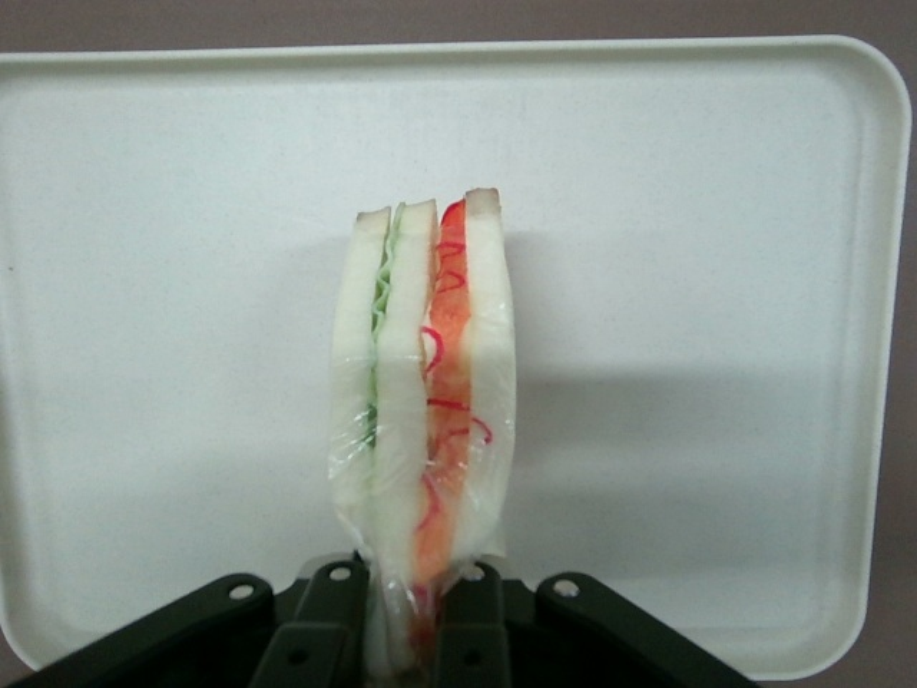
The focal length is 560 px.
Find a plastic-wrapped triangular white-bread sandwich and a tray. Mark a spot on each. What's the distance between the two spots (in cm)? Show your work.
Plastic-wrapped triangular white-bread sandwich: pixel (424, 347), depth ~ 13.3 cm
Tray: pixel (192, 394), depth ~ 24.0 cm
Gap in the image plane ~ 11.0 cm
Depth gap = 24.0 - 13.3 = 10.7 cm
Distance = sqrt(gap in the image plane**2 + depth gap**2) = sqrt(11.0**2 + 10.7**2) = 15.3 cm
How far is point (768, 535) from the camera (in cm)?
24.4
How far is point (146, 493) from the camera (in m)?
0.247
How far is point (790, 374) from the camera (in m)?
0.234
